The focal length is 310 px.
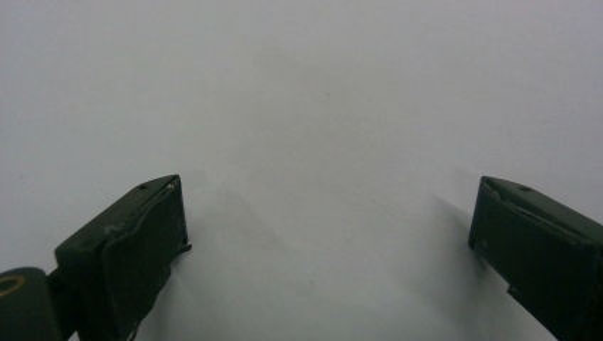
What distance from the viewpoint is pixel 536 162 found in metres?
0.113

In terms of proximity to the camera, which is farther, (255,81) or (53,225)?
(255,81)

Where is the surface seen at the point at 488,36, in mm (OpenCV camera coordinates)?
(88, -63, 144)

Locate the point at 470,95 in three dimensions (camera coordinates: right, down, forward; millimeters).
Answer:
(70, -31, 127)

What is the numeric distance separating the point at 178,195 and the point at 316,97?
0.226 feet

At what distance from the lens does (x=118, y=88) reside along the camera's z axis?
0.415 ft

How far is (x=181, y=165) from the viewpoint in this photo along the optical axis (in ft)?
0.363

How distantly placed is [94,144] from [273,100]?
0.228 feet

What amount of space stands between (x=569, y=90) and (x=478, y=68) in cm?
3.8

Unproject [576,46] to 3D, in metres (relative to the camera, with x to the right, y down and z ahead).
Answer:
(0.127, -0.057, 0.142)

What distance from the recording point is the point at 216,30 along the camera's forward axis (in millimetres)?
143

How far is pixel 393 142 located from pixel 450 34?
6.9cm

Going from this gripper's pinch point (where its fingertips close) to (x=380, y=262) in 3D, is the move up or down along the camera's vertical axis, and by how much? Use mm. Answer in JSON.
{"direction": "down", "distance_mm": 22}

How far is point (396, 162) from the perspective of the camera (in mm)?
112

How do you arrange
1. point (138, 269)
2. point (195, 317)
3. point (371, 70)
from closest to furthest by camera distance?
point (138, 269)
point (195, 317)
point (371, 70)

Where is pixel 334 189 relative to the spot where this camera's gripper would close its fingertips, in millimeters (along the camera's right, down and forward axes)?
(3, 0, -6)

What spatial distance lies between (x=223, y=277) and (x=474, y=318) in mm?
75

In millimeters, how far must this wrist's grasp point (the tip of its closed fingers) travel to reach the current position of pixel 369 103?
40

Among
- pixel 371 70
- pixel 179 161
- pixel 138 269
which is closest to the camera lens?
pixel 138 269

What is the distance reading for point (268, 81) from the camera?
0.129 meters

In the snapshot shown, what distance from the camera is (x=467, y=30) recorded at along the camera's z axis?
0.145m

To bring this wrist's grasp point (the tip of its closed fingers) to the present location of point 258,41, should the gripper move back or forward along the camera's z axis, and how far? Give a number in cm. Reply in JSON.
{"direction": "forward", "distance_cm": 2.7}

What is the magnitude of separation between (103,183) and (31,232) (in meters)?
0.025

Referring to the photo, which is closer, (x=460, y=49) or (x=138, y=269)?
(x=138, y=269)

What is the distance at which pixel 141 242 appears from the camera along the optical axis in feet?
0.213

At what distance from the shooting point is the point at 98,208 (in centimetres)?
10.4

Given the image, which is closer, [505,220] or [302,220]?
[505,220]
